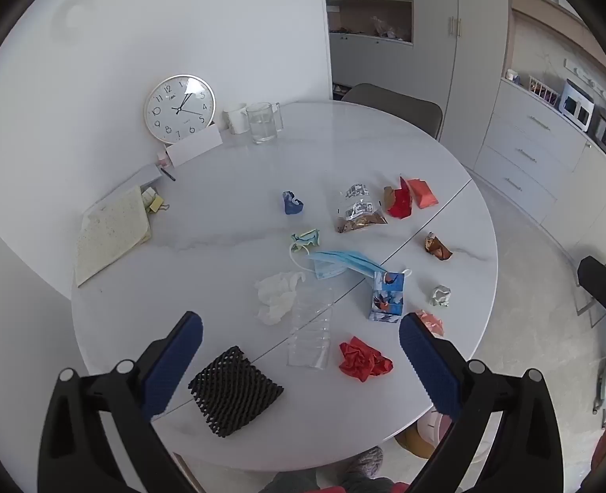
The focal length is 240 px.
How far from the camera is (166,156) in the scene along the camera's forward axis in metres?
0.693

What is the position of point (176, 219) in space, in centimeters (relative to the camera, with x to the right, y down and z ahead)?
(-31.9, -7.0, 55.3)

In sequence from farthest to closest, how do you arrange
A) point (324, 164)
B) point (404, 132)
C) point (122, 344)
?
point (404, 132)
point (324, 164)
point (122, 344)

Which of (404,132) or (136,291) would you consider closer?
(136,291)

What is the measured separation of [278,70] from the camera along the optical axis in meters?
0.793

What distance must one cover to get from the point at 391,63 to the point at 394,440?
2662mm

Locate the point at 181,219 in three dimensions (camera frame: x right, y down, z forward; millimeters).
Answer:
(-302, -69, 549)

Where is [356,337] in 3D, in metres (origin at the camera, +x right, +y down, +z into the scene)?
(0.083, 0.139, 0.348)

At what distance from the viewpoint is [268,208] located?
1.765 feet

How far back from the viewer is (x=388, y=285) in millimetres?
358

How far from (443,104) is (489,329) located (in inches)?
68.02

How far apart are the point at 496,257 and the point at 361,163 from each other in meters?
0.419

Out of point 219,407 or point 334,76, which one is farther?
point 334,76

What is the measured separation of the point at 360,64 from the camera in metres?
1.888

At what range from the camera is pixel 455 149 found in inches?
67.18

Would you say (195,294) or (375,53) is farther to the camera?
(375,53)

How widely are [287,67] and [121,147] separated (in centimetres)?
71.3

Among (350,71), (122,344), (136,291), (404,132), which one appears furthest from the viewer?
(350,71)

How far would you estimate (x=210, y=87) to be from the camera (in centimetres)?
65.1

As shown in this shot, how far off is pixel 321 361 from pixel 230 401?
150mm

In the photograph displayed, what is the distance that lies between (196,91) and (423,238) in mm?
797

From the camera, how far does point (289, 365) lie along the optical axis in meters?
0.336

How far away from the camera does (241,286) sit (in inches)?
16.72
